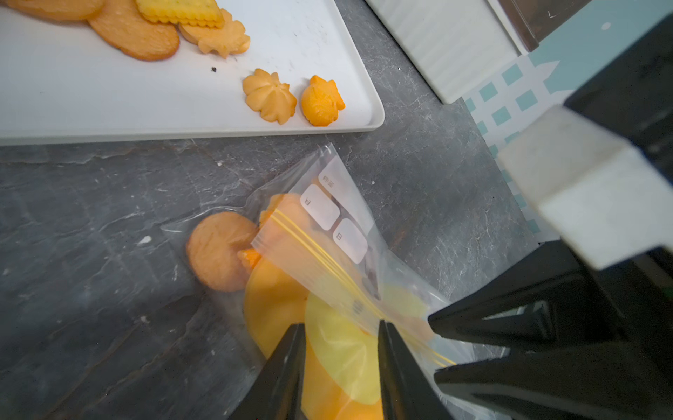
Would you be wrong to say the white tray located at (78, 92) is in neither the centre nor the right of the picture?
No
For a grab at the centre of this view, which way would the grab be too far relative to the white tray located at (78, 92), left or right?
Right
